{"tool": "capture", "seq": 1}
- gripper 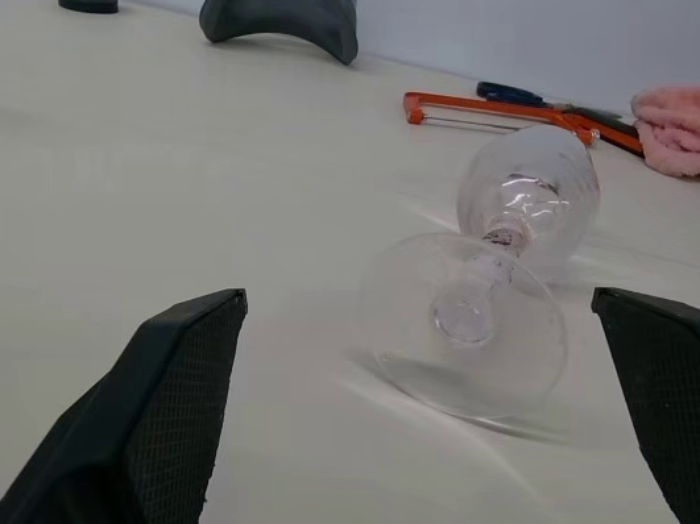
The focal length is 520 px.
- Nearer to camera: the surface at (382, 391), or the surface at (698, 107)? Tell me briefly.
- It's the surface at (382, 391).
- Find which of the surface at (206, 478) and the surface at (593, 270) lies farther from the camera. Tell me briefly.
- The surface at (593, 270) is further away.
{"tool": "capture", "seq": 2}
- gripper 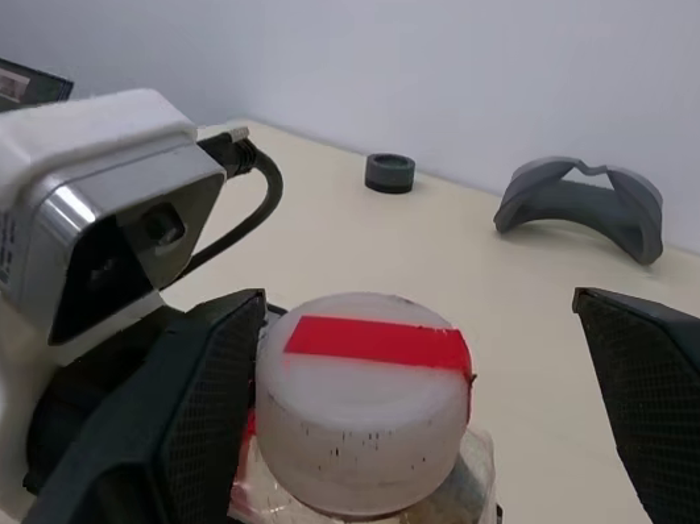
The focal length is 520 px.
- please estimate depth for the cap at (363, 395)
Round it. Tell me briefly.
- Roughly 9 cm.
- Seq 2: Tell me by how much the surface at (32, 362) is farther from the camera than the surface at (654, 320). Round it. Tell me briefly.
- Estimated 4 cm.
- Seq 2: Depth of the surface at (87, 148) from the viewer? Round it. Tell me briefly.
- Looks like 10 cm.
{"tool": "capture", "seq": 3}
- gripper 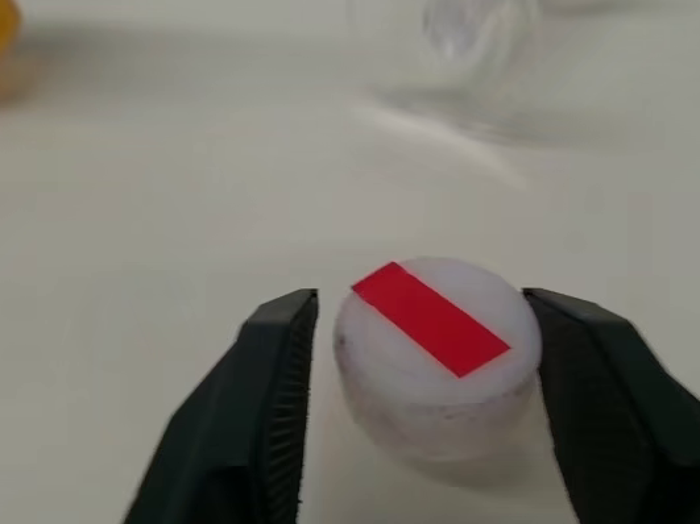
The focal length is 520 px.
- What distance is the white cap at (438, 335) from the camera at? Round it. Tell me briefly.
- That's 9 cm.
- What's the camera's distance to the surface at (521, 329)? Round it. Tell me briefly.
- Around 9 cm.
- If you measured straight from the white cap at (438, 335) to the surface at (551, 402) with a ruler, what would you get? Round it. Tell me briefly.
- Just about 2 cm.
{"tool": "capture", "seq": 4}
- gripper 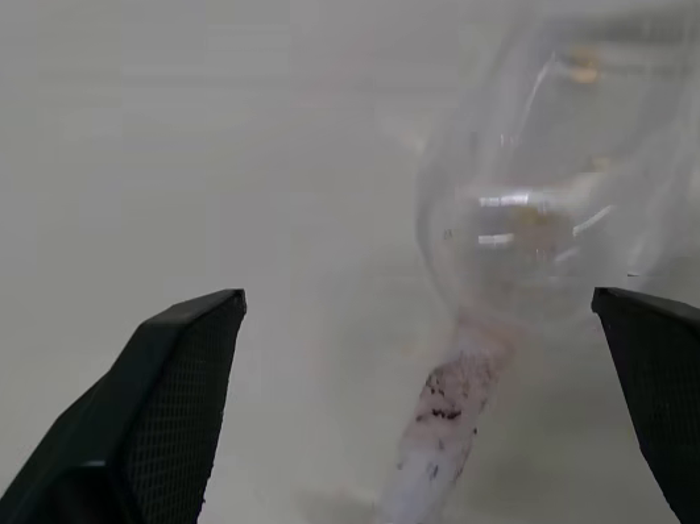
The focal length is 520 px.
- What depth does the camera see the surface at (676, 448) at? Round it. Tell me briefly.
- That's 7 cm.
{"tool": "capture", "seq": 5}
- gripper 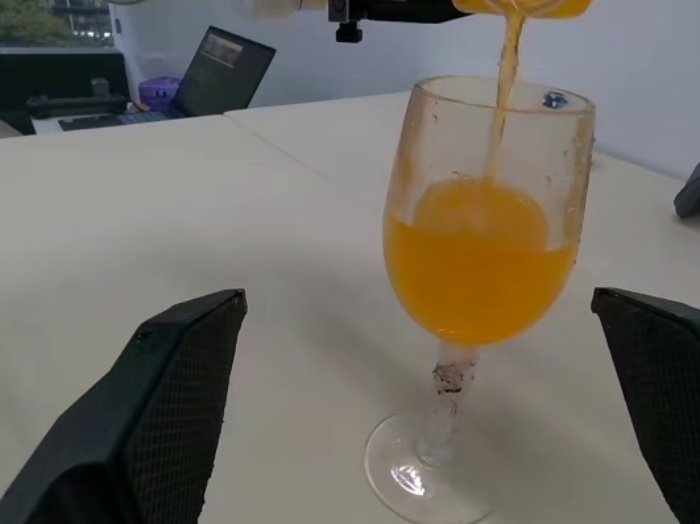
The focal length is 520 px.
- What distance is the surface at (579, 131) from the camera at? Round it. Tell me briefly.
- About 15 cm.
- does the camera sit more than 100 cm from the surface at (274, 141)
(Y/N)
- N
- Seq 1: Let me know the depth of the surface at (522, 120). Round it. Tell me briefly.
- It's roughly 55 cm from the lens.
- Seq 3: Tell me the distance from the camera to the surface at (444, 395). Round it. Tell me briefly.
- The camera is 8 cm from the surface at (444, 395).
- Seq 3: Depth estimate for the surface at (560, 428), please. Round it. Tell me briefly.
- It's roughly 8 cm from the lens.
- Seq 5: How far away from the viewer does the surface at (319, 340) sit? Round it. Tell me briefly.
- 33 cm from the camera.
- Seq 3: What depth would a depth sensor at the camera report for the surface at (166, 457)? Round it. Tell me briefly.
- It's roughly 6 cm from the lens.
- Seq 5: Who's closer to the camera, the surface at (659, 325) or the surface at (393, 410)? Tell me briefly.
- Looks like the surface at (659, 325).
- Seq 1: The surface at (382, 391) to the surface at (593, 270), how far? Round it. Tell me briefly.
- 17 cm
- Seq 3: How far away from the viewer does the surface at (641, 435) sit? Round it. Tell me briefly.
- It's 6 cm away.
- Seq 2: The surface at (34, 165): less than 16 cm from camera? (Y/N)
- Y
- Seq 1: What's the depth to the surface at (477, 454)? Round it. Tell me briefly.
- Somewhere near 18 cm.
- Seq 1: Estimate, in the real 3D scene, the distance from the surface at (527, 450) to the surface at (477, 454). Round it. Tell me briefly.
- ~2 cm
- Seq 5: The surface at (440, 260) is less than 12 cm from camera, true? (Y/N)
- N
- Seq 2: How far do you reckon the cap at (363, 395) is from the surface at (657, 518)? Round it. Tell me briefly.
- It's about 5 cm.
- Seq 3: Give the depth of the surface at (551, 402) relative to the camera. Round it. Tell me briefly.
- Maybe 9 cm.
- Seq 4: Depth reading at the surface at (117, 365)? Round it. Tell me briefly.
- The surface at (117, 365) sits about 7 cm away.
